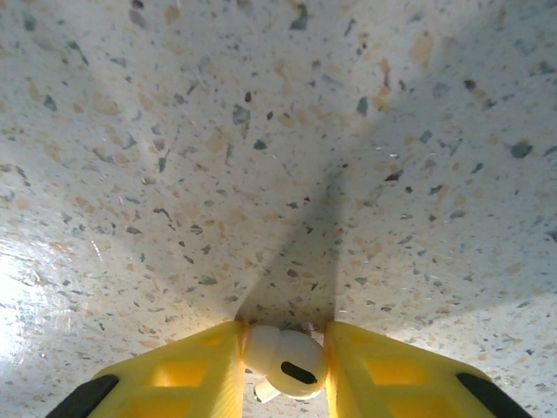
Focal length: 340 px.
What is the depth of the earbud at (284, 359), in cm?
8.4
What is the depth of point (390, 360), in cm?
7.0
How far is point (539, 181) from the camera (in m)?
0.065
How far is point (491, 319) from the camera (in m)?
0.088
